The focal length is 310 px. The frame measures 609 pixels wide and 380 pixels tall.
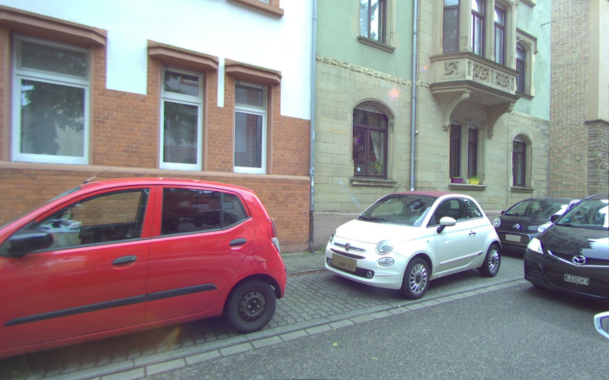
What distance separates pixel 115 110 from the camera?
17.9ft

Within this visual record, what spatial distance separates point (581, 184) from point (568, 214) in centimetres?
1552

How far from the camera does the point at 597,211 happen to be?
19.7 feet

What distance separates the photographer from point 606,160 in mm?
17880

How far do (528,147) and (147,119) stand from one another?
46.6ft

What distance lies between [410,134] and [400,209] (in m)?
3.51

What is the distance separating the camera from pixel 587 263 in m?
4.28

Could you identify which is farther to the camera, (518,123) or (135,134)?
(518,123)

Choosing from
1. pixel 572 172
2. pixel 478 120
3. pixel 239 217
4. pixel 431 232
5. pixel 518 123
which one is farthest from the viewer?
pixel 572 172

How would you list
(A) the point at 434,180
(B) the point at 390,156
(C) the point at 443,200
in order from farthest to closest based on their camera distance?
(A) the point at 434,180
(B) the point at 390,156
(C) the point at 443,200

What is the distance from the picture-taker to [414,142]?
9.17m

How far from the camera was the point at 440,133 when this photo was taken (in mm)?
9742

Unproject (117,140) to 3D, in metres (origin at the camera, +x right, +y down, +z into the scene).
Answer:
(-3.30, -0.87, 5.44)

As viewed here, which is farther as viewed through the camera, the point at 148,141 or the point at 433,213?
the point at 148,141

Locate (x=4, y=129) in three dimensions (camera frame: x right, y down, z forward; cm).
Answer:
(-465, -94, 481)

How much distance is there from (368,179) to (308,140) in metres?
2.08

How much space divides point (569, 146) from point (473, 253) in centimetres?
1728

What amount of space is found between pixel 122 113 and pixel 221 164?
6.26ft

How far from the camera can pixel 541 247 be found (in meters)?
4.89

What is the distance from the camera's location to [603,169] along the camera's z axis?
17.1 m

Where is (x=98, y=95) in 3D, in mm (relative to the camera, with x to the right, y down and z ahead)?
(-3549, -1585, 5315)

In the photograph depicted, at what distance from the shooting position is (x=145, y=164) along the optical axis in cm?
565
